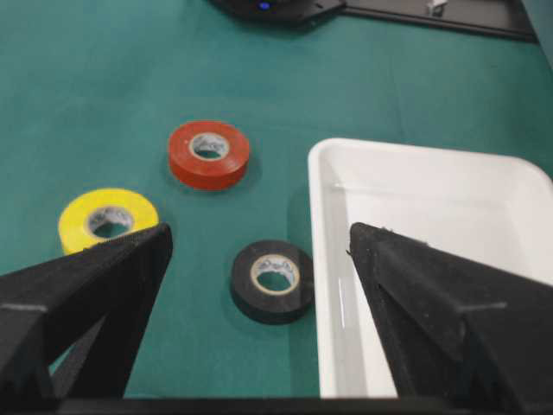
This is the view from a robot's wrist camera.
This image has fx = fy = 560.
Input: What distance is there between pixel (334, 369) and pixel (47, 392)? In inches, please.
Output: 10.9
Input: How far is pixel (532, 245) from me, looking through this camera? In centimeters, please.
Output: 48.7
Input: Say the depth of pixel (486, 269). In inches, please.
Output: 4.2
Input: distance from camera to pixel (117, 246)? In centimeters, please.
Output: 12.5
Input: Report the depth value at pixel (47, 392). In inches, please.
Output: 3.5
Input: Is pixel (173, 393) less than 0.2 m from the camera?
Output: no
